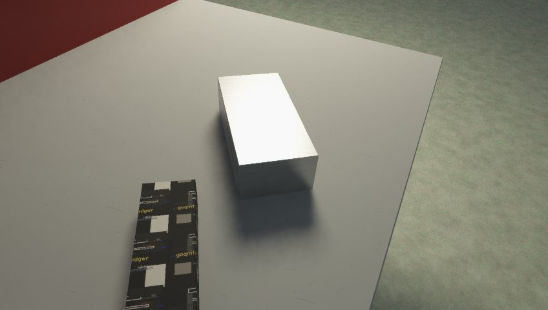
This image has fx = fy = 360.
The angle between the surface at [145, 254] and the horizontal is 0°.
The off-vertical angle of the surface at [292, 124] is 90°.
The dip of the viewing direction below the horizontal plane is 42°.
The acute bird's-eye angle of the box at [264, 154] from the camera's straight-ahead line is 16°.
